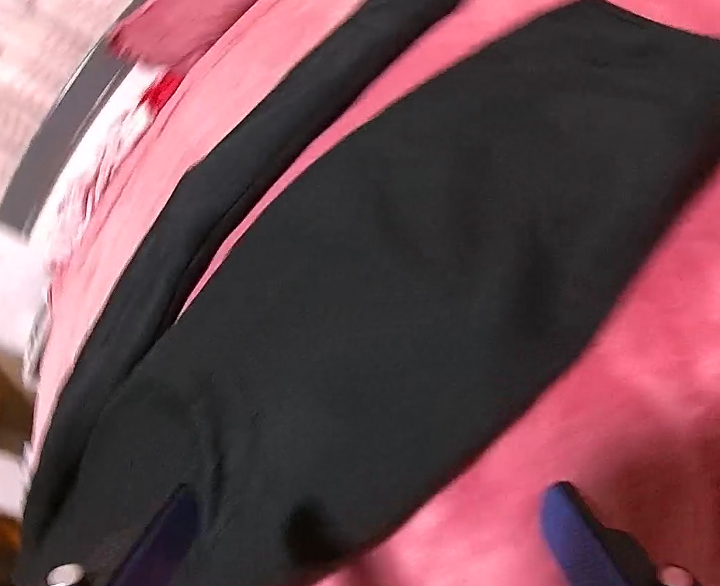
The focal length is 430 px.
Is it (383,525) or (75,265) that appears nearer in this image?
(383,525)

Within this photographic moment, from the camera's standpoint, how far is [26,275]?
1.578 m

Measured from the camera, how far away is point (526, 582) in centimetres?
10.3

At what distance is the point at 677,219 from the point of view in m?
0.127

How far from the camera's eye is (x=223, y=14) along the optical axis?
1.402 metres

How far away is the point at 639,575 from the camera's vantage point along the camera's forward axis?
2.22 inches

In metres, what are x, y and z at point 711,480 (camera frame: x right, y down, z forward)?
(0.101, 0.048, 0.083)

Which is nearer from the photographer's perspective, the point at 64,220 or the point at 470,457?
the point at 470,457

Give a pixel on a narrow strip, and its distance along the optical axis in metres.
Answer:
[256,131], 0.333 metres

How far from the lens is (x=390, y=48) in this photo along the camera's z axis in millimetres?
294

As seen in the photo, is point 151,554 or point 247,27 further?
point 247,27

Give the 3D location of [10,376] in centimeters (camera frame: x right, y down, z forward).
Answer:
(-195.9, 35.8, 179.9)

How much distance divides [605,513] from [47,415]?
89.8cm

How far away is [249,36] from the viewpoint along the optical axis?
0.865 metres

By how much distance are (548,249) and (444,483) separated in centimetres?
9.3

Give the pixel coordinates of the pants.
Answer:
(438,236)

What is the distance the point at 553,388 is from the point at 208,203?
0.291 m

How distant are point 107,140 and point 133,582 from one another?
1.861 metres

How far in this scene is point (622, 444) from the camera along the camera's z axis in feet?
0.356
